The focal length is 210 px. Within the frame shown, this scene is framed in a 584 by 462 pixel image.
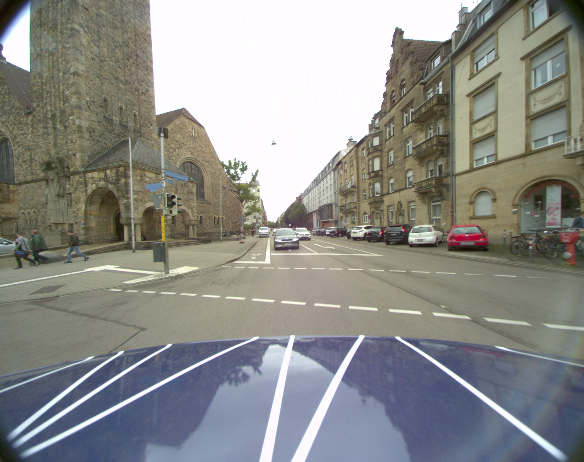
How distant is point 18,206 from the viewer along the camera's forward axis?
2067cm

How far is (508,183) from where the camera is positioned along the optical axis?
13589 millimetres

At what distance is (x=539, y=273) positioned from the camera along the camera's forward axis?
22.1ft

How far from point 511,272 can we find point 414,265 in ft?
9.47

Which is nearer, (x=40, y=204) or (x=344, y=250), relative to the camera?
(x=344, y=250)

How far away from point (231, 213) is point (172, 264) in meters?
32.4

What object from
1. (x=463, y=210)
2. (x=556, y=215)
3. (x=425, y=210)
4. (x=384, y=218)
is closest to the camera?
(x=556, y=215)

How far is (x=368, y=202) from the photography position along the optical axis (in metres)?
33.1

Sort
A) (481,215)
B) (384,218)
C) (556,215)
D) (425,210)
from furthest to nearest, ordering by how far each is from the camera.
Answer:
(384,218) > (425,210) > (481,215) > (556,215)

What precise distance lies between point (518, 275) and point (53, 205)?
30.6m

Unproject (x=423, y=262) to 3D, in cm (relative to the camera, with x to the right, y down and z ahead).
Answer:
(597, 134, 941)

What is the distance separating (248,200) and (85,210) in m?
50.3

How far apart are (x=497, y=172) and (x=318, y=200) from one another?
55456mm

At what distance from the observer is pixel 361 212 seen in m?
35.7

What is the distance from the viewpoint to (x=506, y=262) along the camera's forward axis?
8.56 metres

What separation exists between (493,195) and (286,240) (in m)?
15.0

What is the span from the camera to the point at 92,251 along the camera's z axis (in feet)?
44.6

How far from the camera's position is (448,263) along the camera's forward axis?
29.8 feet

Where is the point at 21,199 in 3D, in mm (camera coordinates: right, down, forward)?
(-27336, -3404, 20645)

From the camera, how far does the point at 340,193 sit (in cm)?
4177

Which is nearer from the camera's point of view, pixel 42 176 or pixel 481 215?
pixel 481 215

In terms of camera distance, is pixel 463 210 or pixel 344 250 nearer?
pixel 344 250

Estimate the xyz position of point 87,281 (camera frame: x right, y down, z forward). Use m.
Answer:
(-7.71, 1.82, 7.70)
